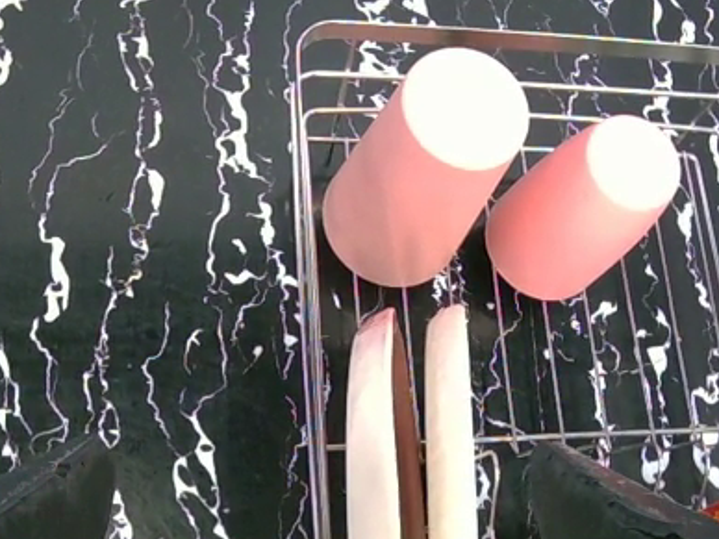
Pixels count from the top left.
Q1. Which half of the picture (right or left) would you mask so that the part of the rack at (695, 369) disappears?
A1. Right.

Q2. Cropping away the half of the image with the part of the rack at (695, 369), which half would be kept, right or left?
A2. Left.

